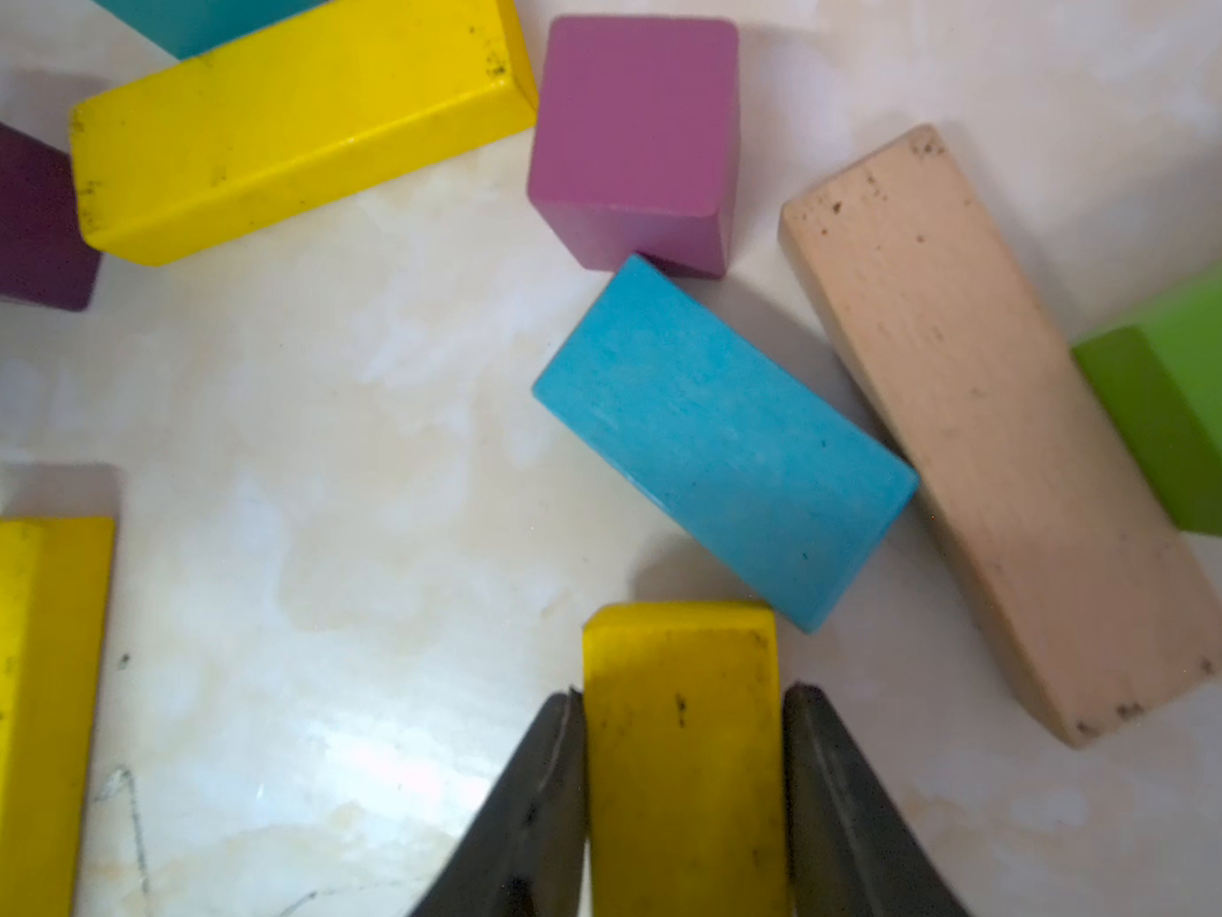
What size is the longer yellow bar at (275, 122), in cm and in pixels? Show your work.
Real size ≈ 9.2 cm
Edges: (79, 197), (520, 30)
Size in the image = sqrt((520 - 79)^2 + (197 - 30)^2) = 472 px
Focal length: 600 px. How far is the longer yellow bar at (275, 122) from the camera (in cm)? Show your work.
Depth = focal length * real size / size in the image = 600 * 9.2 / 472 = 11.7 cm
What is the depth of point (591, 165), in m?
0.090
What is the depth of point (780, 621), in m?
0.107
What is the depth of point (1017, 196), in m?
0.113
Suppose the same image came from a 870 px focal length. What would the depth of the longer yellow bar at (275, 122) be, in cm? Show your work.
Depth = focal length * real size / size in the image = 870 * 9.2 / 472 = 17.0 cm
